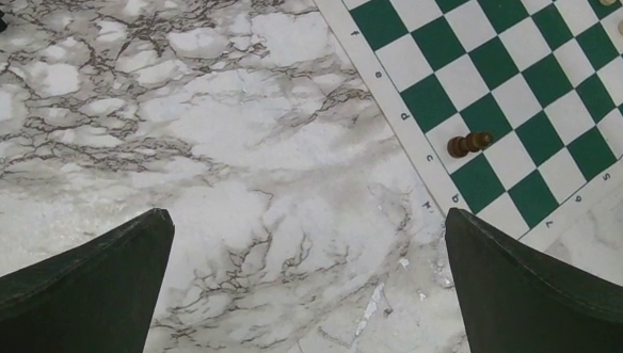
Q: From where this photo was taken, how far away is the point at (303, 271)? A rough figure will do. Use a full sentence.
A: The point at (303, 271) has a depth from the camera of 32cm.
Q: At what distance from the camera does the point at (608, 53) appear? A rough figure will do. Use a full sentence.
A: From where the picture was taken, the point at (608, 53) is about 41cm away.
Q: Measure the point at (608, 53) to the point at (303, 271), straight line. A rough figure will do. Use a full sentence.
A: The actual distance between the point at (608, 53) and the point at (303, 271) is close to 34cm.
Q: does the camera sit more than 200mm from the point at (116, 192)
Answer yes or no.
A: yes
